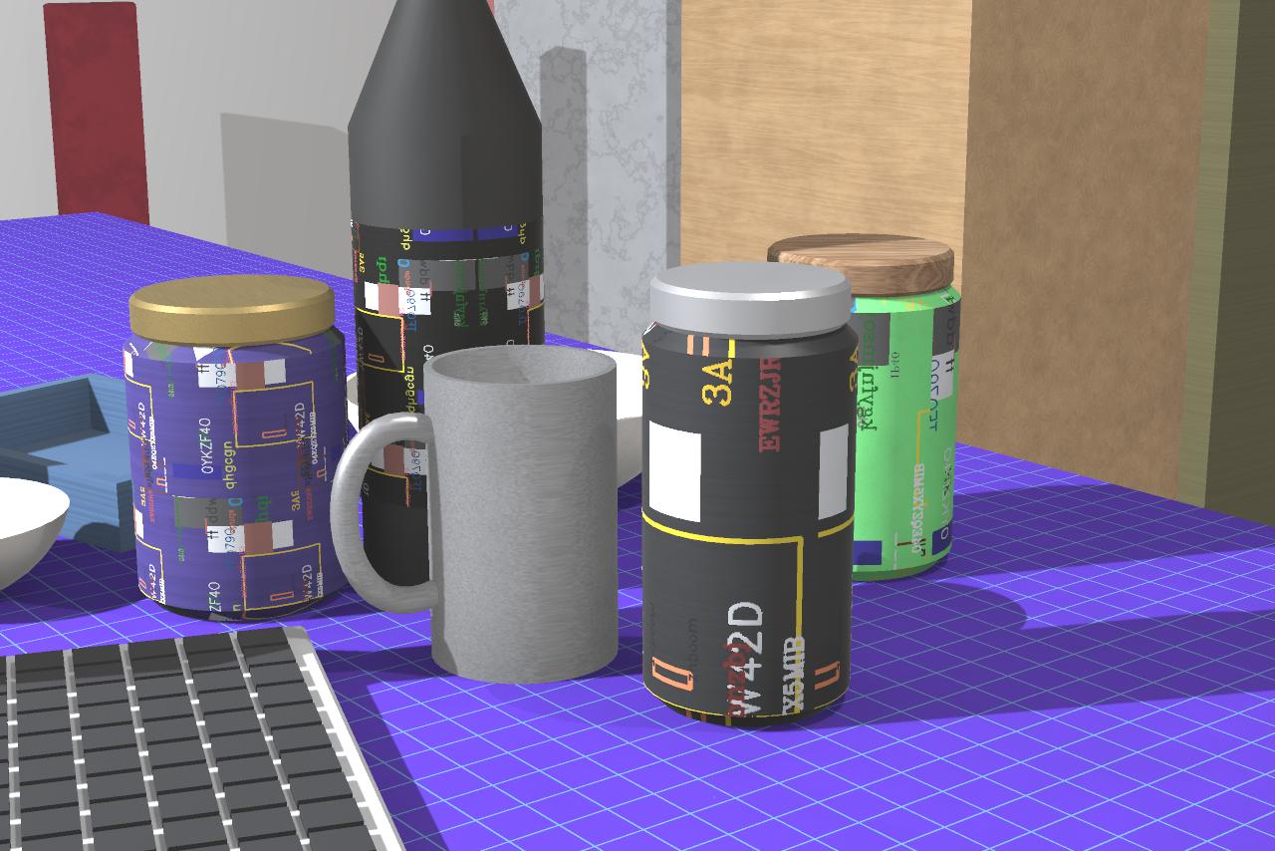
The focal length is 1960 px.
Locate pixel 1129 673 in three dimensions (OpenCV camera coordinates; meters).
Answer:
(0.177, 0.089, 0.708)

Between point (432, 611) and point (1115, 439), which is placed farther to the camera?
point (1115, 439)

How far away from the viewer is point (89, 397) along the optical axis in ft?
3.426

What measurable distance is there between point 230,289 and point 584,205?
144.92 inches

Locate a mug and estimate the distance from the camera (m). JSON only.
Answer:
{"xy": [505, 511], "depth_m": 0.683}

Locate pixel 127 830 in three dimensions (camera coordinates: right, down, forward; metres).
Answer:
(-0.142, 0.113, 0.547)

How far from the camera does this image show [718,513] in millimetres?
638

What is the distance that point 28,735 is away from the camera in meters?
0.614

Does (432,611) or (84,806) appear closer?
(84,806)

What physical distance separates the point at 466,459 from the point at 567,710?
3.68 inches

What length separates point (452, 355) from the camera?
2.373 ft

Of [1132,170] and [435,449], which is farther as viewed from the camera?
[1132,170]

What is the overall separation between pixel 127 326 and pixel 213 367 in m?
0.637

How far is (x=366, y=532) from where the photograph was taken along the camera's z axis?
2.616 ft

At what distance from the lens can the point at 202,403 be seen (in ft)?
2.417

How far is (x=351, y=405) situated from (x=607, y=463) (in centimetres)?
22.8

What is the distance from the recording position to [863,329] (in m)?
0.778

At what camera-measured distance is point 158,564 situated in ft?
2.500
